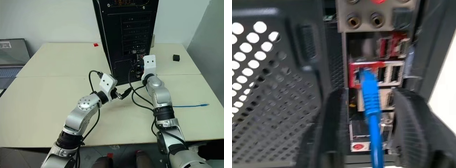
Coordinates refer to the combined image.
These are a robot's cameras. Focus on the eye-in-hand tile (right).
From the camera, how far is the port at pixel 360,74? It's about 11.3 cm away.
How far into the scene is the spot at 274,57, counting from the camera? 10.6 cm from the camera.
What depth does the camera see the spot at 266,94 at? Close to 12.4 cm.
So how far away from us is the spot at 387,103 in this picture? The spot at 387,103 sits about 12.7 cm away.
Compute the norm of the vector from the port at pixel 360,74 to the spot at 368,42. Around 2.0 cm.
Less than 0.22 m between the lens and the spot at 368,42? yes
